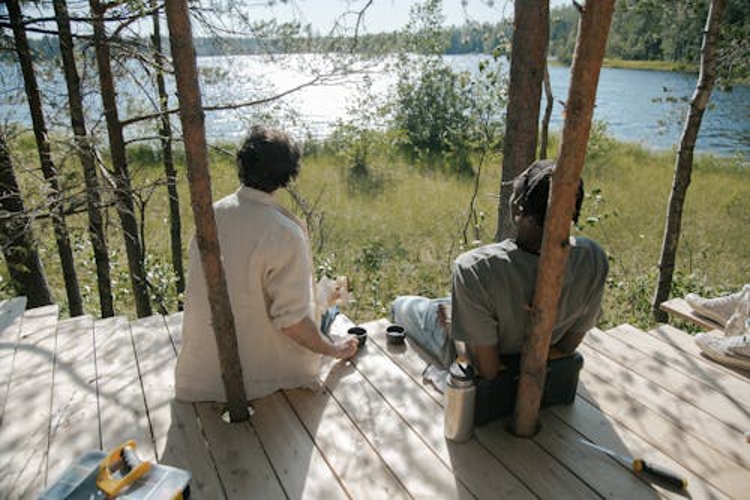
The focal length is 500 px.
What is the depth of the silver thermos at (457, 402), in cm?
171.0
